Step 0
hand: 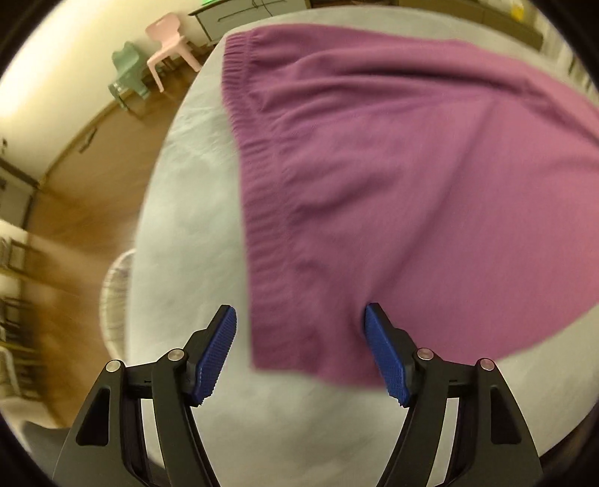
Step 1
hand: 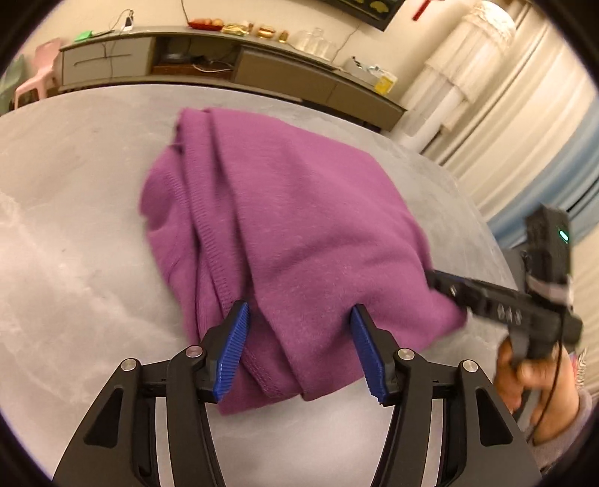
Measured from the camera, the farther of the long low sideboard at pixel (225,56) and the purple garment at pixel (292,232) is the long low sideboard.
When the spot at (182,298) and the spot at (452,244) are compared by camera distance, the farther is the spot at (452,244).
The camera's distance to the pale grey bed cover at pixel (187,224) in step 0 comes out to 143mm.
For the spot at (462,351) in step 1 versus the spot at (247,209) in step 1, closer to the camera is the spot at (247,209) in step 1.
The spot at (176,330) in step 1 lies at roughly 132mm from the camera.
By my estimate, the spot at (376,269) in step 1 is 129mm from the camera.
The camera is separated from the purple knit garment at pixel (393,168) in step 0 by 128mm.
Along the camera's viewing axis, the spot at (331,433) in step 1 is 129mm out.
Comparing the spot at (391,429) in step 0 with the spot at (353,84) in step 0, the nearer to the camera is the spot at (391,429) in step 0.
